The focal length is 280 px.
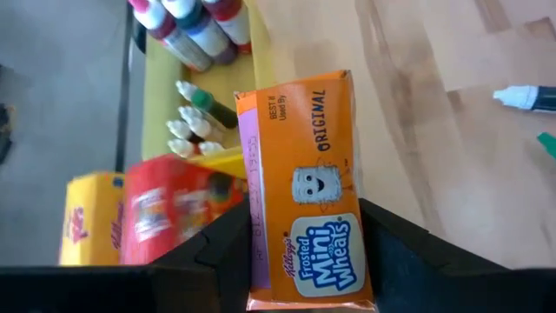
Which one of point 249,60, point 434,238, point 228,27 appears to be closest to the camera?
point 434,238

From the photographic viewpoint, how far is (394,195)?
23.9 centimetres

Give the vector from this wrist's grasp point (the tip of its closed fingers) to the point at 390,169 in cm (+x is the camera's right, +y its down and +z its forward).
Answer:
(8.6, -1.0, 13.6)

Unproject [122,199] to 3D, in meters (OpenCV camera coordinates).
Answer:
(-0.110, 0.028, 0.195)

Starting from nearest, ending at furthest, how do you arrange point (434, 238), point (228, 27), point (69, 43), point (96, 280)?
point (96, 280)
point (434, 238)
point (228, 27)
point (69, 43)

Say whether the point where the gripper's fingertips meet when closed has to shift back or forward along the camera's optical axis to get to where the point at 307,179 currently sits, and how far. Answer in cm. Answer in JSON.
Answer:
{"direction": "back", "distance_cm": 2.9}

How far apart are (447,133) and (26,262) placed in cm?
227.2

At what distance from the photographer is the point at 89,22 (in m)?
2.06

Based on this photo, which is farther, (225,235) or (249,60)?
(249,60)

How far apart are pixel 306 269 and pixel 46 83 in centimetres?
270.9

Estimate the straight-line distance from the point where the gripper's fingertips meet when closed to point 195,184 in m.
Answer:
0.10

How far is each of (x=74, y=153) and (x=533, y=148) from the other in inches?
84.39

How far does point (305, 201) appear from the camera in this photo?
0.263 ft

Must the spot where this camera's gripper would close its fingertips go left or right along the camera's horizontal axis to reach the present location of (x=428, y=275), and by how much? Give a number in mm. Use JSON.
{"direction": "right", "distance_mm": 22}

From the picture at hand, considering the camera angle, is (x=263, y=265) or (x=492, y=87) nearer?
(x=263, y=265)

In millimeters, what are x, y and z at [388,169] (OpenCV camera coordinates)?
(95, 10, 246)

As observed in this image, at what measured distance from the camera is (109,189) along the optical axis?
0.19 m

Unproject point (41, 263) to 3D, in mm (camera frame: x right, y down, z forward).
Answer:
(-1385, 601, 1611)

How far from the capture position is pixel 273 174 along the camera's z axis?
8.2cm

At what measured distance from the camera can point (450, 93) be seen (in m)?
0.24

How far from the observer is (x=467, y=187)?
0.725ft

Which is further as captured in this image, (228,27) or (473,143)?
(228,27)

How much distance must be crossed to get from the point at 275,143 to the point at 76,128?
2176 millimetres

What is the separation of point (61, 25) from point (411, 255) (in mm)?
2963

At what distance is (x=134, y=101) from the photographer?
1664 millimetres

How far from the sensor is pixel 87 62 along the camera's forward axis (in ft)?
6.39

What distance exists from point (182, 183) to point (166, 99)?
0.17 m
